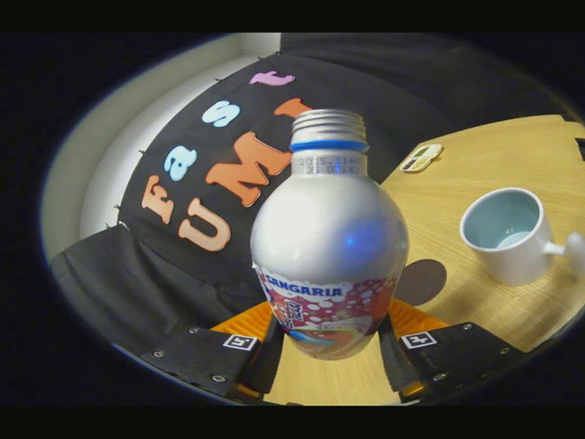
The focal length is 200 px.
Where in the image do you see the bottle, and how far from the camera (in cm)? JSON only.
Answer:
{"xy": [328, 244], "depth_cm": 6.4}

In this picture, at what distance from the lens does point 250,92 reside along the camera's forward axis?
684 millimetres

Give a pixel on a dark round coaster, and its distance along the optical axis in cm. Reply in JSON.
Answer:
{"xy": [423, 280], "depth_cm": 19.0}

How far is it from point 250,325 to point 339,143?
0.370ft

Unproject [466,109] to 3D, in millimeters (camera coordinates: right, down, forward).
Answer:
(825, -667, 546)

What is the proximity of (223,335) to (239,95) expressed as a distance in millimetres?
933

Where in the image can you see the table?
(514, 158)

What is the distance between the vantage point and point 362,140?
0.235 feet

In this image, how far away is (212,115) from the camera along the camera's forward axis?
0.707m

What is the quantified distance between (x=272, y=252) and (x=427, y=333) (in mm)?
84

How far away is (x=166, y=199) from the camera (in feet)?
2.607

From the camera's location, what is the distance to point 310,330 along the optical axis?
0.283ft

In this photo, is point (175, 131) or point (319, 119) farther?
point (175, 131)

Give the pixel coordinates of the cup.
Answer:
(505, 235)

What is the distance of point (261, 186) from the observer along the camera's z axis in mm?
763

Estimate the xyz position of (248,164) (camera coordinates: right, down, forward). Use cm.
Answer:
(-17.9, -24.8, 75.0)

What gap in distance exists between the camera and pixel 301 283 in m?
0.069

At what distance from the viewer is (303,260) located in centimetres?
6.6

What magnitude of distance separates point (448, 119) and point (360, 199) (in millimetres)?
1007

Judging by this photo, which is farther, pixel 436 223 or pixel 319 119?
pixel 436 223

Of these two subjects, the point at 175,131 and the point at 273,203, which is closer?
the point at 273,203
